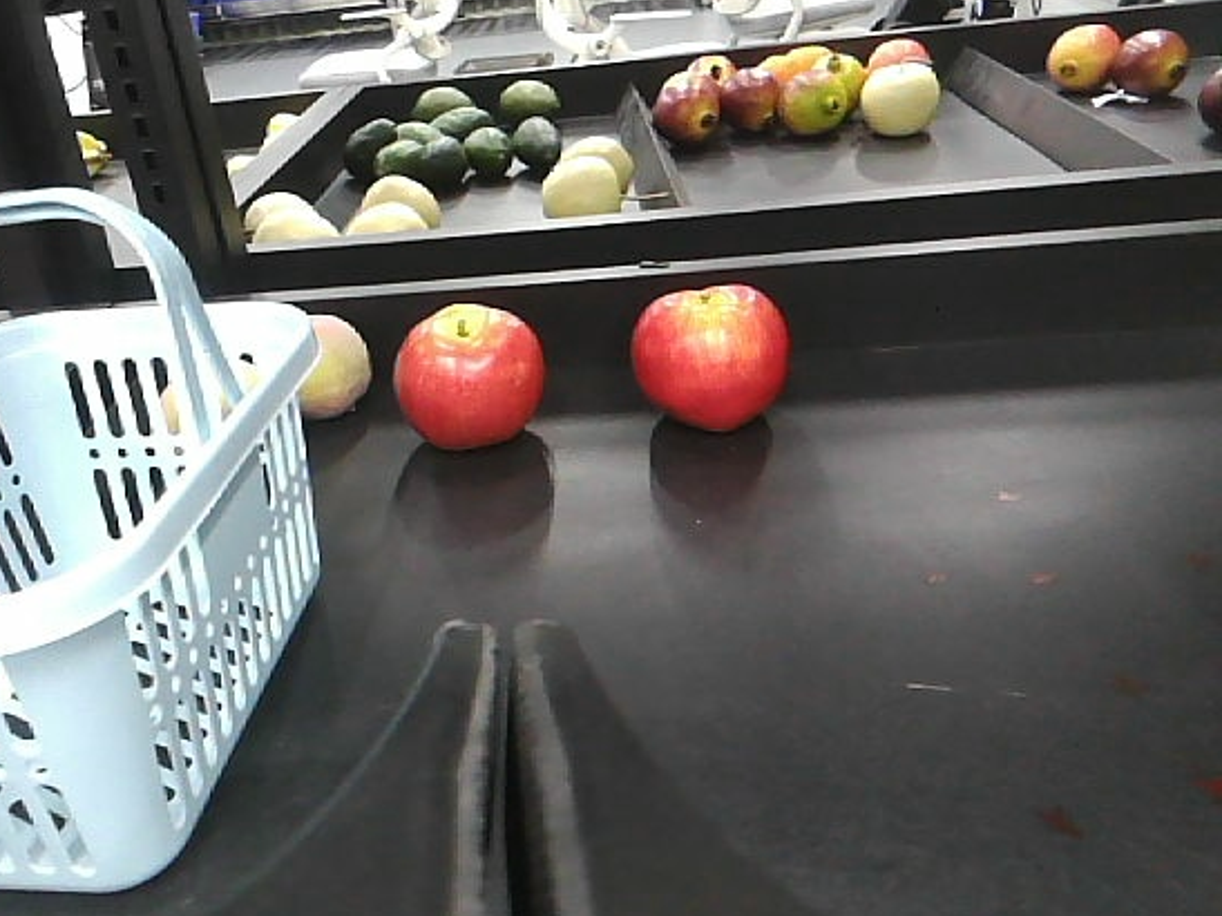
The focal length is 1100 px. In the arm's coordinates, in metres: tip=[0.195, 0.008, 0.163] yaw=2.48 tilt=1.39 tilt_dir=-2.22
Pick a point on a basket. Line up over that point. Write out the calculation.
Basket: at (52, 586)
Spot straight below the gripper: below the image
Offset right in the image ≈ -0.149 m
Offset up in the image ≈ 0.185 m
Image right, in the arm's axes = (cos(yaw), sin(yaw)) = (cos(2.48), sin(2.48)) = (-0.789, 0.614)
Image up, in the arm's axes = (-sin(yaw), cos(yaw)) = (-0.614, -0.789)
Move = offset right * image right + offset up * image up = -0.149 * (-0.789, 0.614) + 0.185 * (-0.614, -0.789) = (0.004, -0.237) m
Target = tip + move = (0.195, 0.008) + (0.004, -0.237) = (0.199, -0.229) m
Distance to move = sqrt(0.004^2 + (-0.237)^2) = 0.237 m
Lined up before moving (within 0.02 m)? 0.237 >= 0.02, so no
